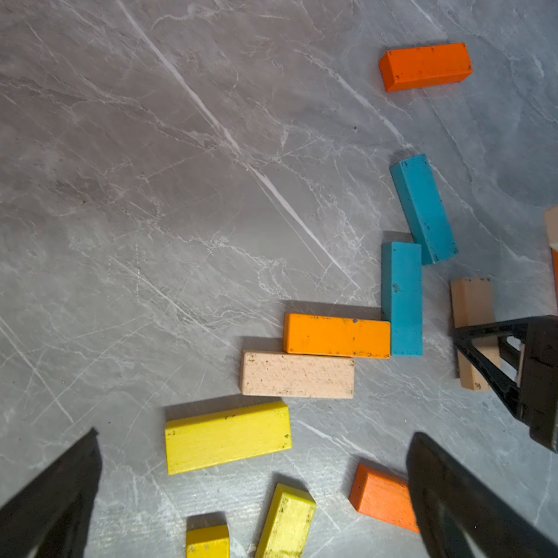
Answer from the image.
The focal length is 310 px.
Q: Please estimate how far the light orange plank at <336, 336> lies ahead of the gripper tips along its pointing axis. Reply in plain English.
A: In the pointing direction, the distance still to close between the jaws and the light orange plank at <336, 336> is 0.134 m.
Q: Hey, is the teal plank at <401, 299> within 0.1 m of your fingertips right now? Return a boolean.
A: False
Q: Please report the left/right offset of the light orange plank at <336, 336> from the gripper. Reply in plain English.
A: For the fingers to line up with the light orange plank at <336, 336>, the hand should shift 0.062 m right.
